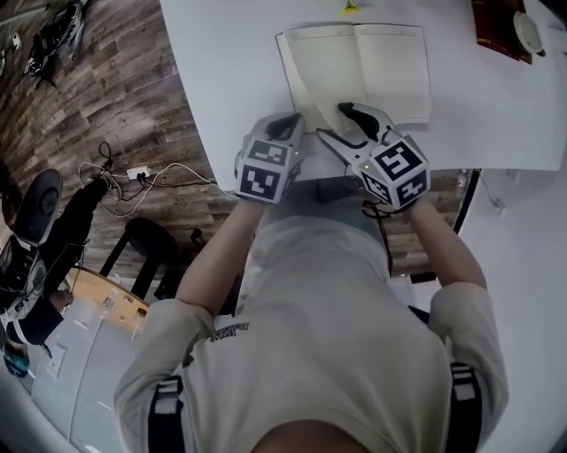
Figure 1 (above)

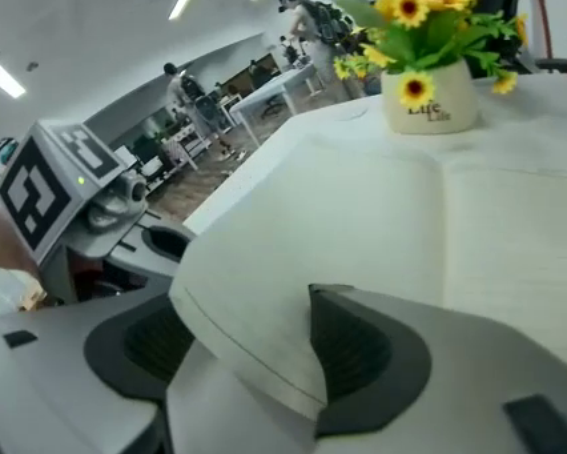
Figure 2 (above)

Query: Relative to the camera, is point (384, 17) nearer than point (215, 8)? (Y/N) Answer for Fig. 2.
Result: Y
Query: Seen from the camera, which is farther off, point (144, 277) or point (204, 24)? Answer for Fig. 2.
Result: point (204, 24)
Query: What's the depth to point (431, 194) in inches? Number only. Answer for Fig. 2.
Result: 6
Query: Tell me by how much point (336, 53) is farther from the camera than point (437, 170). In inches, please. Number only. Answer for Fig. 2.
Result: 51
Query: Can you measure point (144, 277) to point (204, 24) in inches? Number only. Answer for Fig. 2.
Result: 214
